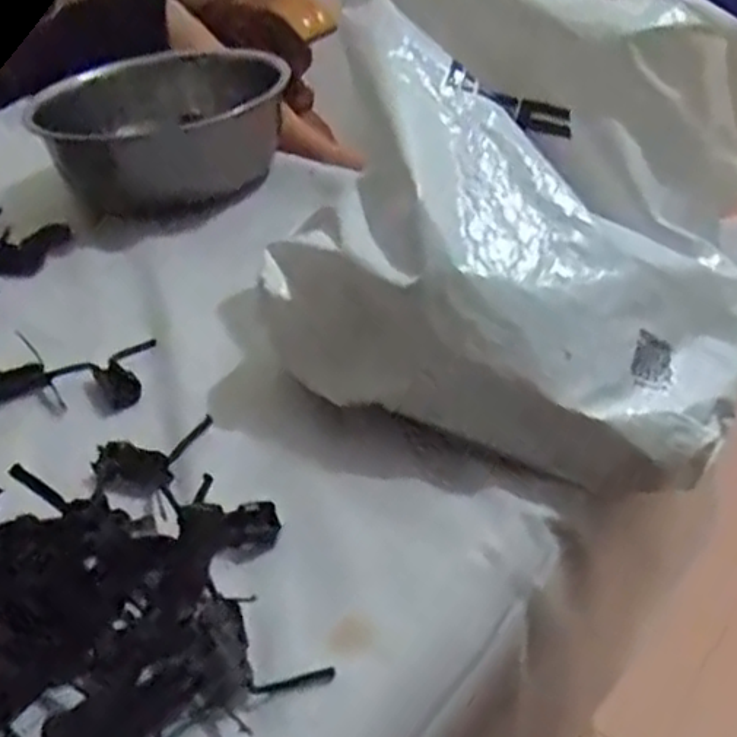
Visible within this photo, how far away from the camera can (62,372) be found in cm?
61.1

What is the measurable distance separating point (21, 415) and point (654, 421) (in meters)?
0.388

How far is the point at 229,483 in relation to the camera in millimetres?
510

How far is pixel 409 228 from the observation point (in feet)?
1.617

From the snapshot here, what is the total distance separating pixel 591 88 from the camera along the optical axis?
52.7 centimetres

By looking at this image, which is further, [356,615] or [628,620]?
[628,620]

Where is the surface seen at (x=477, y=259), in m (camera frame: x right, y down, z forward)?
(0.059, -0.059, 0.479)

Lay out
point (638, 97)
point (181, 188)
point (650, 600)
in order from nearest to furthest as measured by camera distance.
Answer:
point (638, 97)
point (650, 600)
point (181, 188)

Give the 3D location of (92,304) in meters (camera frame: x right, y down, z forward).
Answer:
(-0.209, -0.049, 0.689)

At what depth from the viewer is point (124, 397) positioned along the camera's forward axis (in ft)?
1.924

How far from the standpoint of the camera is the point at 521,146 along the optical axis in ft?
1.737

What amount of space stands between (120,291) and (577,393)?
386mm

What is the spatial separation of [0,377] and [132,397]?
96 millimetres

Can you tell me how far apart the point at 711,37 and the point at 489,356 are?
0.801 ft

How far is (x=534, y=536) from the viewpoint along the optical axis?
463mm

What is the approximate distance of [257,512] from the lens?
47.6 cm

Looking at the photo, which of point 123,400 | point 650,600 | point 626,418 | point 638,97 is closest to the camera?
point 626,418

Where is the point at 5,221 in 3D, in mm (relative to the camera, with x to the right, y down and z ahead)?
(-324, -132, 810)

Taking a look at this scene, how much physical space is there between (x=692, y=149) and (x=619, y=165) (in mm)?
54

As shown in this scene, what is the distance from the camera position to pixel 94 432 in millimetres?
569

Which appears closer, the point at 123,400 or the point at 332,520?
the point at 332,520

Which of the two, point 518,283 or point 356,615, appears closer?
point 356,615

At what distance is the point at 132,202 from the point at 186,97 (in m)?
0.192
